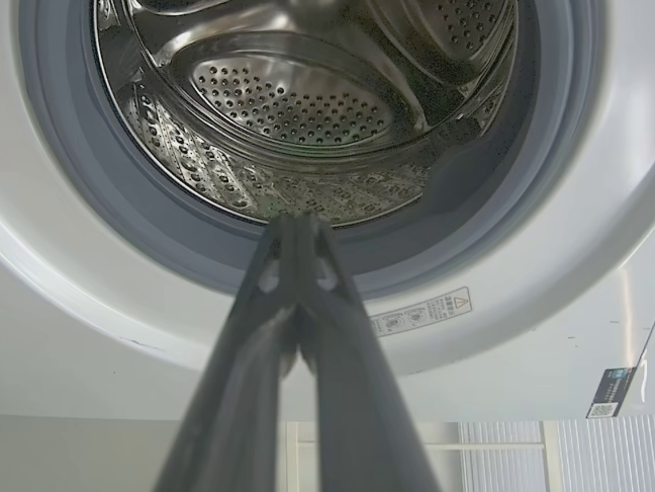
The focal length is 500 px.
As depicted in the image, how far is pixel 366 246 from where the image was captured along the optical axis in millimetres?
411

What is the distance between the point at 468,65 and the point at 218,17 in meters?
0.344

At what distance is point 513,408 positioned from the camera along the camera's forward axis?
450 mm

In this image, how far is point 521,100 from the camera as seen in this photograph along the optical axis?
305mm

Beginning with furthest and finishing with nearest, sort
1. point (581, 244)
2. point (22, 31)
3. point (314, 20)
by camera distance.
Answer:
1. point (314, 20)
2. point (581, 244)
3. point (22, 31)

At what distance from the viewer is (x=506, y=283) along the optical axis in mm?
389

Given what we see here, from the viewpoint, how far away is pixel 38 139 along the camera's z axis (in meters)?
0.329

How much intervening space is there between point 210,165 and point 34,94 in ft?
1.249

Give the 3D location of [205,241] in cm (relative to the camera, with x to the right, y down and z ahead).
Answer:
(-10.0, -0.4, 40.4)

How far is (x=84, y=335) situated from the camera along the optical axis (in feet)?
1.369

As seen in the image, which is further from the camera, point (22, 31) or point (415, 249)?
point (415, 249)

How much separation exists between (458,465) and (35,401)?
2327mm

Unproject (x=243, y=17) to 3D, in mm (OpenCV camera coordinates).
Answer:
(-114, -306, 641)

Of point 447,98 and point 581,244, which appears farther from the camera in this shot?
point 447,98

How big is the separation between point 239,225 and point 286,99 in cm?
33.5

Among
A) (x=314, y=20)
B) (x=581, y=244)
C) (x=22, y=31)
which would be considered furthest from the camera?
(x=314, y=20)

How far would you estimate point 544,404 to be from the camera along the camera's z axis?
446 mm

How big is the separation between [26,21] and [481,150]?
312mm

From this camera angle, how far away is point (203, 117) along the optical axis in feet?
2.394

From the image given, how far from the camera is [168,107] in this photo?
0.696 m

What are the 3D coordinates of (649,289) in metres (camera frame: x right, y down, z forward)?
(0.228, 0.030, 0.366)

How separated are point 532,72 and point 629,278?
0.168 m
